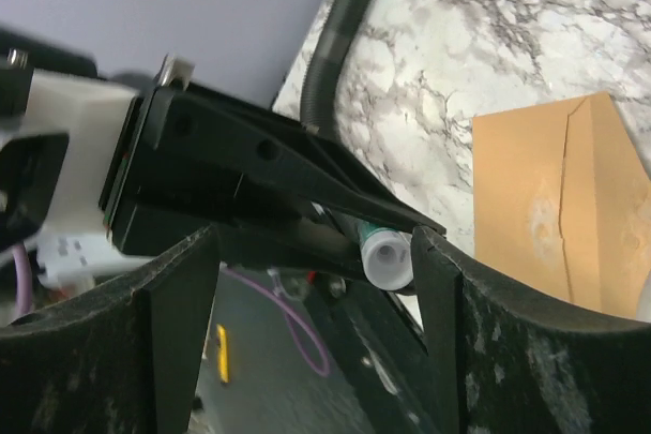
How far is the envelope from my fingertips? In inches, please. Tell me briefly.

I'd put it at 11.8in.

